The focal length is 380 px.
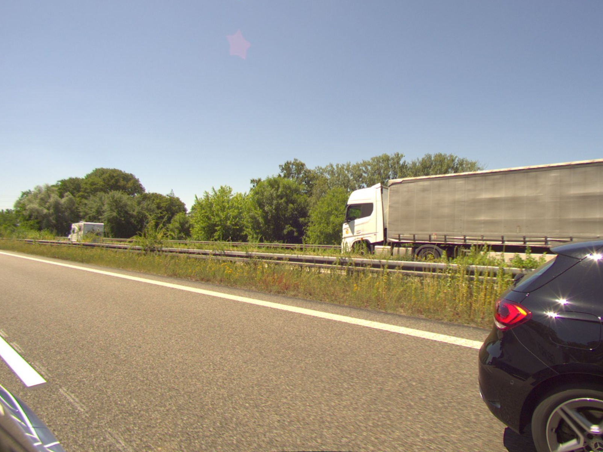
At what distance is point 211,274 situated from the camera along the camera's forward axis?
1142cm

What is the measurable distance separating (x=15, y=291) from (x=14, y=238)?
32.4 meters

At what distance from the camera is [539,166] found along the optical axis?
13.3m

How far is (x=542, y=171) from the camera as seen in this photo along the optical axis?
43.4 feet

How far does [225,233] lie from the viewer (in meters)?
54.3

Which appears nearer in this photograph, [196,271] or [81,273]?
[196,271]

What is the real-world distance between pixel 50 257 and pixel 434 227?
21055 mm

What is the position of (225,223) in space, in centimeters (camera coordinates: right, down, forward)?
(-1072, -29, 5385)

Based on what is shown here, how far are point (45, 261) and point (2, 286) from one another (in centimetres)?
1015

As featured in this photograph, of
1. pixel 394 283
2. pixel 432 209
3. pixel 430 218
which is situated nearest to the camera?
pixel 394 283

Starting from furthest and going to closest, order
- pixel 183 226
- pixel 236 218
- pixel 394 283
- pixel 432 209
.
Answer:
pixel 183 226, pixel 236 218, pixel 432 209, pixel 394 283

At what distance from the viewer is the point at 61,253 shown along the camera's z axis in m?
22.0

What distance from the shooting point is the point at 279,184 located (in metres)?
49.5

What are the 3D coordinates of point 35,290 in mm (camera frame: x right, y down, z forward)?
(-6677, 1581, 9814)

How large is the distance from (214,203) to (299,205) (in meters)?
16.2

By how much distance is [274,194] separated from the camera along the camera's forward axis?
48.4 meters

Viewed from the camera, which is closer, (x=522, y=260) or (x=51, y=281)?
(x=51, y=281)

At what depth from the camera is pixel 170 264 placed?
14.5m

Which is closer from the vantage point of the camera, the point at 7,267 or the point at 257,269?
the point at 257,269

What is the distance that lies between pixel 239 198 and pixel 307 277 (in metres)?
47.9

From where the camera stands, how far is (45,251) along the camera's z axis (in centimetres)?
2452

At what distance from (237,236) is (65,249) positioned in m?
31.6

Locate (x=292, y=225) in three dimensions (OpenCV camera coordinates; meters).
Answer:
(-1.07, -0.03, 47.94)
